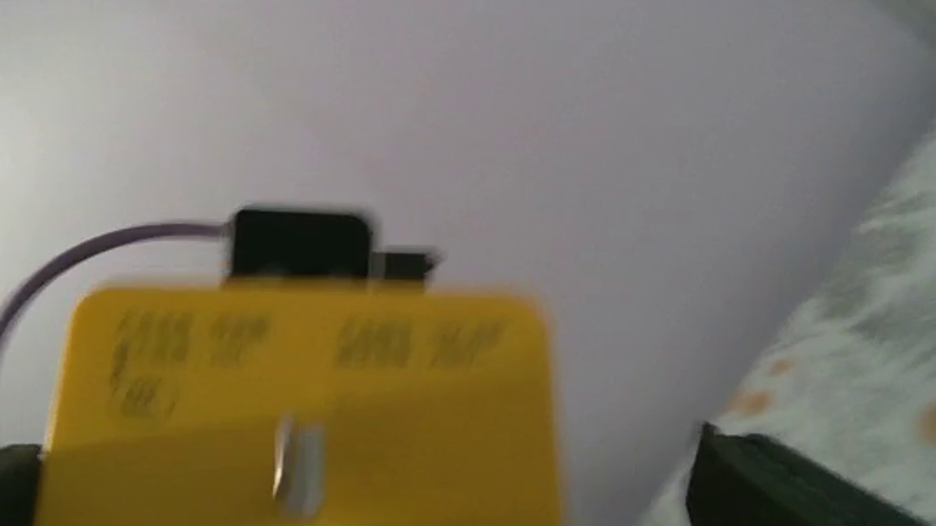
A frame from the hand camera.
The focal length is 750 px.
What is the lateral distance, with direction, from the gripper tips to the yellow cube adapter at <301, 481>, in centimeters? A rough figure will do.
1 left
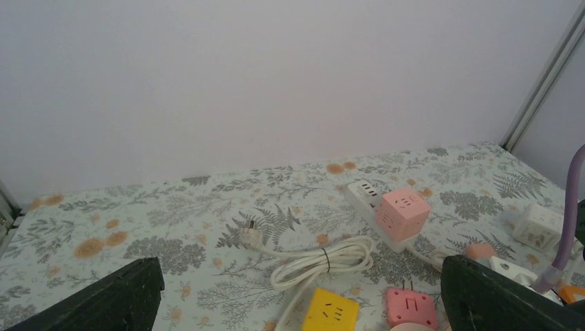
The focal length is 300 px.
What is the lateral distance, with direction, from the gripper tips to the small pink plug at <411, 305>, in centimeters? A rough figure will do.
16 right
